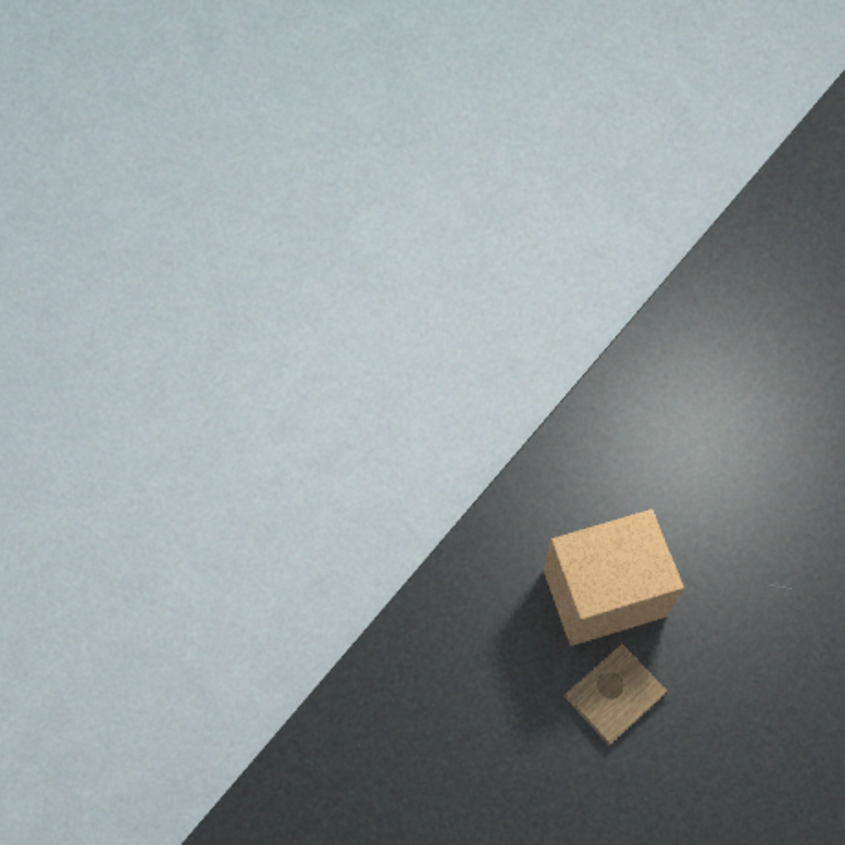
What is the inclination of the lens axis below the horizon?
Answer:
Approx. 65°
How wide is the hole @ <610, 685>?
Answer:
Approx. 25 millimeters
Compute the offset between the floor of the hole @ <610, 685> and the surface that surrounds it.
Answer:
Approx. 8 millimeters
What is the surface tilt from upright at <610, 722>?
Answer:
Approx. 89°
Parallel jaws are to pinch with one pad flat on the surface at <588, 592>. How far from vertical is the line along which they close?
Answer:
Approx. 0°
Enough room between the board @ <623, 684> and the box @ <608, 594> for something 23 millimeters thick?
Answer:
No
